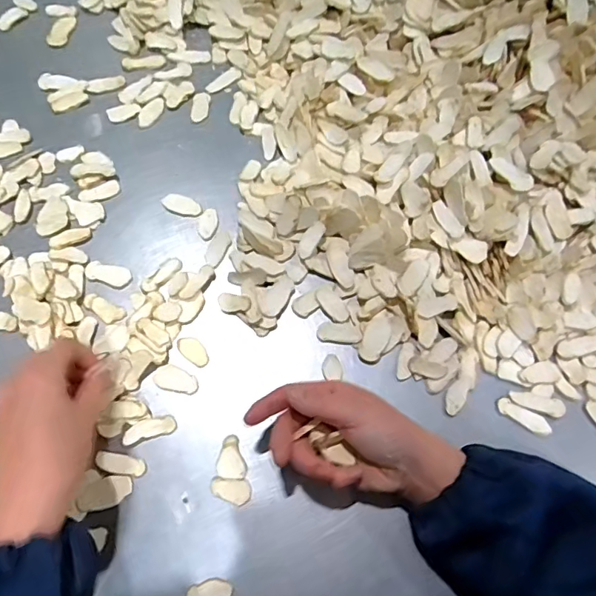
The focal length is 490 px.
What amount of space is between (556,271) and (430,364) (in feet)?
0.478

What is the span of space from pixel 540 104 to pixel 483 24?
0.105 meters

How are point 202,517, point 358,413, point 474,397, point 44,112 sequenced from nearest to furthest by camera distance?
point 358,413, point 202,517, point 474,397, point 44,112

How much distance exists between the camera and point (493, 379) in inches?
17.62

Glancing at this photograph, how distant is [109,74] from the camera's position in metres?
0.553

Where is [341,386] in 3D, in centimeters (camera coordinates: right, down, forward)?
(3.4, 6.9, 38.4)

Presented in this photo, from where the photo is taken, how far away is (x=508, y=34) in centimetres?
51.7

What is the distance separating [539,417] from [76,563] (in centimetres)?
37.5

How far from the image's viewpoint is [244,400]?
17.11 inches

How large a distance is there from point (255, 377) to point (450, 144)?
0.292 meters

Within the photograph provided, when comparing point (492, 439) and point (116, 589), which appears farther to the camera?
point (492, 439)

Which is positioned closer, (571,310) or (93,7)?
(571,310)

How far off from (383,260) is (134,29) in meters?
0.400

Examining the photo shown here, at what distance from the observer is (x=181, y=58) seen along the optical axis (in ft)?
1.845

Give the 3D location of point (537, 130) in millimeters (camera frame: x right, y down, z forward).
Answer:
(228, -159, 478)

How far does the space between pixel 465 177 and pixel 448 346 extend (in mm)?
158

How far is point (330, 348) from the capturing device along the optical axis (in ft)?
1.479

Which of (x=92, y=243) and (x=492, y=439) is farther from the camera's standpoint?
(x=92, y=243)

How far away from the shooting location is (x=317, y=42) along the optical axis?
0.542 m

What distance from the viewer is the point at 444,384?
44.2cm

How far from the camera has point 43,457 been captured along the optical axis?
12.10 inches

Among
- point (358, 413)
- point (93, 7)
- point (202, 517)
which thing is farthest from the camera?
point (93, 7)

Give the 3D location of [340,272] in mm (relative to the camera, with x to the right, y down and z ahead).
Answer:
(40, -24, 469)
